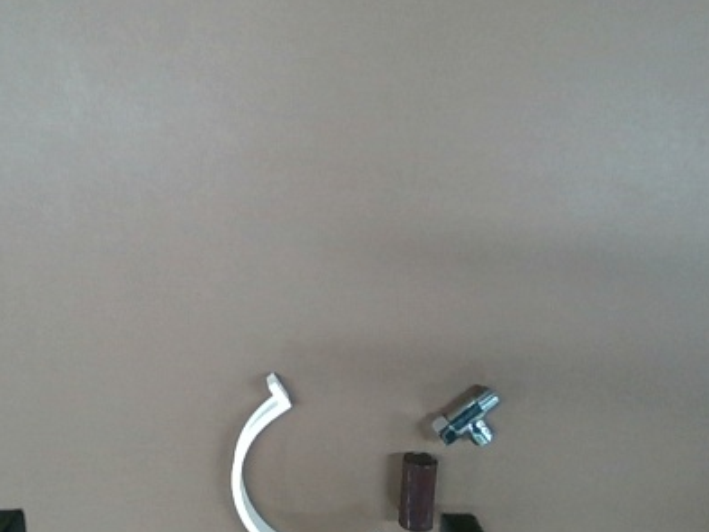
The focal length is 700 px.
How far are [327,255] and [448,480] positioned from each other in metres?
0.225

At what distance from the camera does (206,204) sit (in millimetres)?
561

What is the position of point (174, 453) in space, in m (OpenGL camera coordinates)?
(-0.156, -0.162, -0.585)

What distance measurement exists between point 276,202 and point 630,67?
302mm

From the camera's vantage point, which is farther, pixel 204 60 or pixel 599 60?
pixel 599 60

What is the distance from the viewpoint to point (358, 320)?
588 mm

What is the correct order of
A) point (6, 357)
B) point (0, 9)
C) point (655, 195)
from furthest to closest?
point (655, 195)
point (6, 357)
point (0, 9)

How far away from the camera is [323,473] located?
60.2 cm

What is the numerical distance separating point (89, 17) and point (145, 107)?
0.081m

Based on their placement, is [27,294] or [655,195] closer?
[27,294]

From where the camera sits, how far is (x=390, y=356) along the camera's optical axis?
595 mm

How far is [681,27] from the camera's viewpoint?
58.7 centimetres

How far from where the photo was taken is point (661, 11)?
1.916ft

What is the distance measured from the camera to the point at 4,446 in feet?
1.862

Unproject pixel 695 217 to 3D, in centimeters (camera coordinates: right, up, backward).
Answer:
(27.8, 4.0, -60.9)

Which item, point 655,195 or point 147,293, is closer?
point 147,293

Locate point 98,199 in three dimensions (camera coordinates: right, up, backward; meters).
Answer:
(-0.208, 0.054, -0.551)

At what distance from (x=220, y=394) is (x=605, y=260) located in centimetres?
34.0

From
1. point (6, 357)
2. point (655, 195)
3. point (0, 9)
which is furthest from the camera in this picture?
point (655, 195)

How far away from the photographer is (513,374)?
60.9 cm

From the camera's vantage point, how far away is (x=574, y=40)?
579 millimetres

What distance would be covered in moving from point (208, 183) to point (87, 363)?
183 millimetres

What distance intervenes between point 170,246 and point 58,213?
0.095 metres
